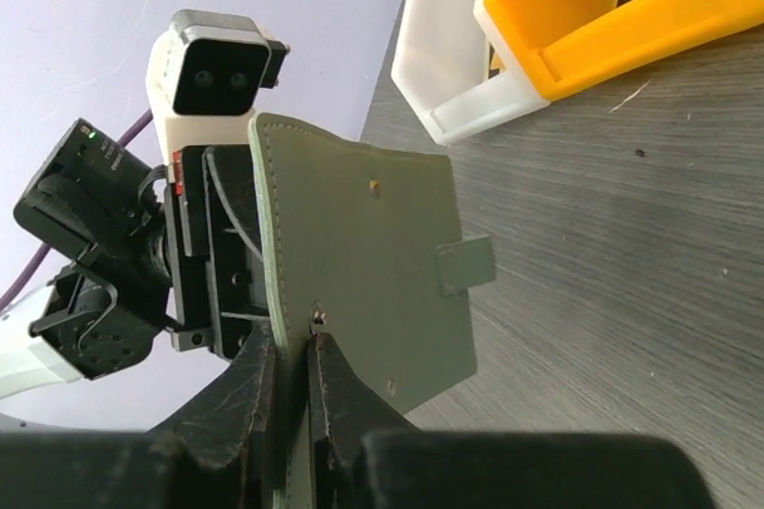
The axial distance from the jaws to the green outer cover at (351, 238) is 1.1 in.
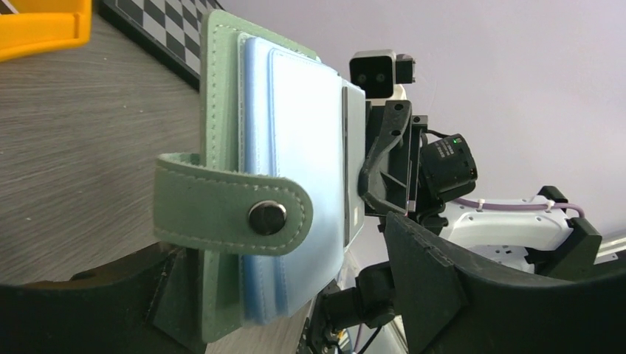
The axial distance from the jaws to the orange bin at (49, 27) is 6.5 in.
